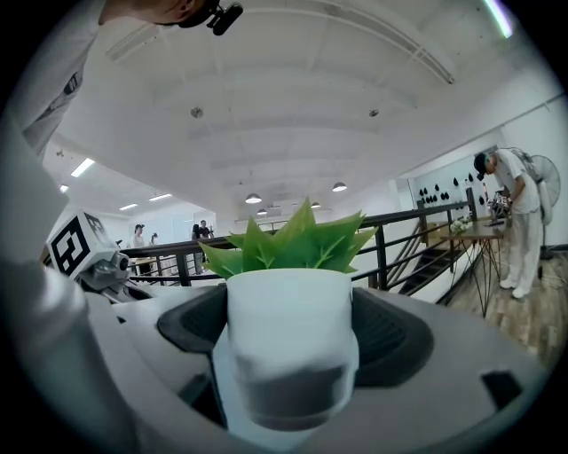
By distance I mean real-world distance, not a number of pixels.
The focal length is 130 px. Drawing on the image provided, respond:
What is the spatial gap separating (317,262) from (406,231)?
137.95 inches

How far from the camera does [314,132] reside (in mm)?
3244

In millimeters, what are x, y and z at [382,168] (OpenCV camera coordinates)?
(2859, -1721, 3448)

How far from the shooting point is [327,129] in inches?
124.22

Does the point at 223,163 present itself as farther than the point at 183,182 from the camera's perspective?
Yes

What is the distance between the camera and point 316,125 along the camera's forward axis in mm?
3002

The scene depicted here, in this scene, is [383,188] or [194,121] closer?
[194,121]

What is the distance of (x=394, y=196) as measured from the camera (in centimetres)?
359.5

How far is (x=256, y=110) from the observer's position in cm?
236.8

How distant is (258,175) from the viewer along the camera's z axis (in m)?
4.912

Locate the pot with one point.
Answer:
(285, 341)

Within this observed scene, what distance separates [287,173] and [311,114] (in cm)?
263.0

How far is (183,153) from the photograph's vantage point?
2.565 m

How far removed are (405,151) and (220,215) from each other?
6778 mm

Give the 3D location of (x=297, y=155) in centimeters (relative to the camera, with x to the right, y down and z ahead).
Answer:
(26.6, -229.7, 419.7)

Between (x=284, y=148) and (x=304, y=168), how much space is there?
1.365 m

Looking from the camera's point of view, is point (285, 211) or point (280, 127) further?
point (285, 211)

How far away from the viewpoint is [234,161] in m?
3.976
